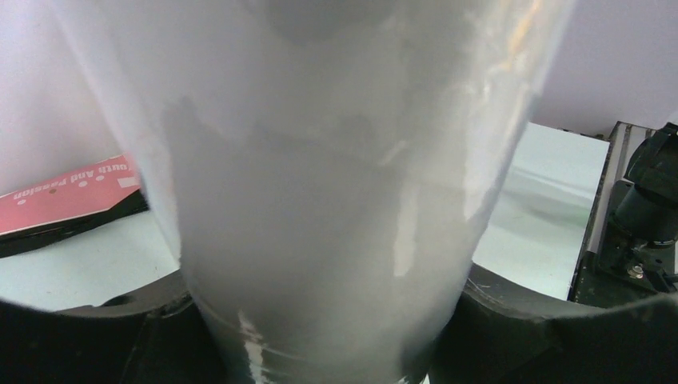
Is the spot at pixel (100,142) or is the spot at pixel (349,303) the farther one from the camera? the spot at pixel (100,142)
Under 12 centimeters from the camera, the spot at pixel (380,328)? yes
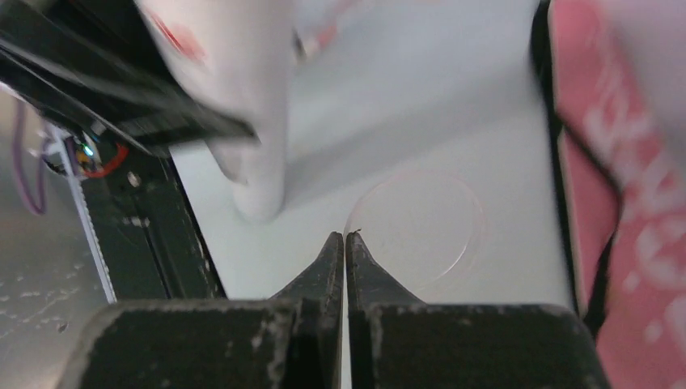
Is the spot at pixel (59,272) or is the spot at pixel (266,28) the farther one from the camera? the spot at pixel (59,272)
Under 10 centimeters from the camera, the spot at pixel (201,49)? no
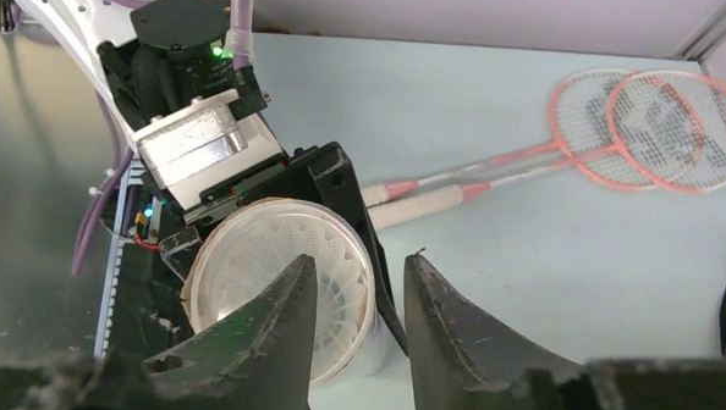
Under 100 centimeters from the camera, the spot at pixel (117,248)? yes
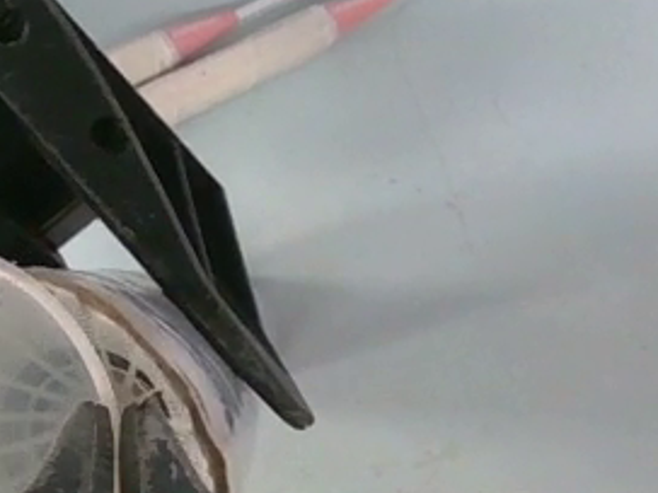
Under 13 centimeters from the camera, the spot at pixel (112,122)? no
